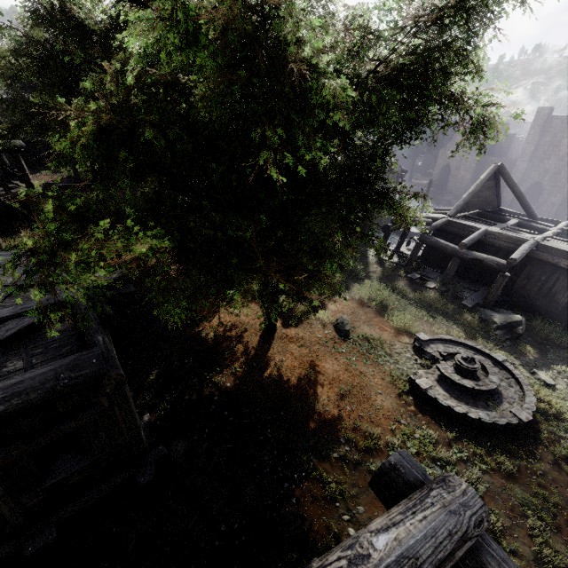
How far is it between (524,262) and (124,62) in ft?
64.7

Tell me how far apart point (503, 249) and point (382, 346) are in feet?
32.0

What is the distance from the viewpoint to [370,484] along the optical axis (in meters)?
2.73

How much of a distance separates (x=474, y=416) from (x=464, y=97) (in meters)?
8.36

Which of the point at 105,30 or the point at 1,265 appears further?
the point at 105,30

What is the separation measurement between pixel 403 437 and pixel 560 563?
3.53 m

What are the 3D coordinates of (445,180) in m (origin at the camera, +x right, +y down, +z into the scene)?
(27.62, -17.63, 48.44)

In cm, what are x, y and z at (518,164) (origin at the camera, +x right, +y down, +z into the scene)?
(3051, -1551, 3691)

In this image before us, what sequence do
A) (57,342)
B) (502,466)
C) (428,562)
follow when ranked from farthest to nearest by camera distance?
(502,466)
(57,342)
(428,562)

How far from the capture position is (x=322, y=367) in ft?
33.2

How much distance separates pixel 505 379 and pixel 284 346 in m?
7.89

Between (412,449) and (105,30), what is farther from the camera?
(105,30)

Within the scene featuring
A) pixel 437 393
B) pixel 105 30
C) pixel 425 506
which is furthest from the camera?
pixel 105 30

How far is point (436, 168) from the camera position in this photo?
45594 mm

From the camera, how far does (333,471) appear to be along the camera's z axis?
23.2 feet

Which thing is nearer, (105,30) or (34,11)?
(34,11)

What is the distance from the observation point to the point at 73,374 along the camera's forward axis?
4.60 meters

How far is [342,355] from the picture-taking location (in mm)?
10734

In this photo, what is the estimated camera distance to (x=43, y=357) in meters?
5.13

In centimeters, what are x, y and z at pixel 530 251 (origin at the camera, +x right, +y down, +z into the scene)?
(1252, -165, 1444)

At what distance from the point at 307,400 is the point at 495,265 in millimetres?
11773

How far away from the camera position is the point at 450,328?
13.1 meters

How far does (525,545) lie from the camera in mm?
6188
